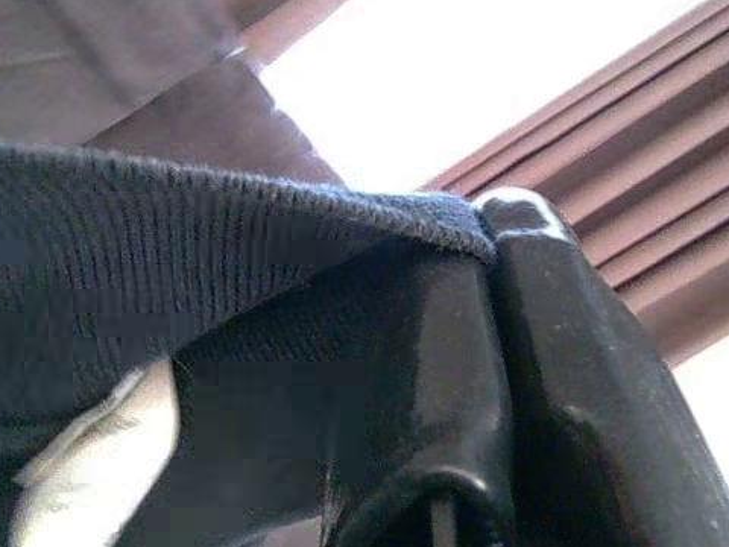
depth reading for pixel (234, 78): 90 cm
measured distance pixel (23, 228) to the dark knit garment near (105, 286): 1 cm
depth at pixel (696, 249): 113 cm
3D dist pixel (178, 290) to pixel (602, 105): 112 cm
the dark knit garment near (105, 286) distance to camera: 8 cm
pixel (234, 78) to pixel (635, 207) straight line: 74 cm
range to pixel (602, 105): 106 cm
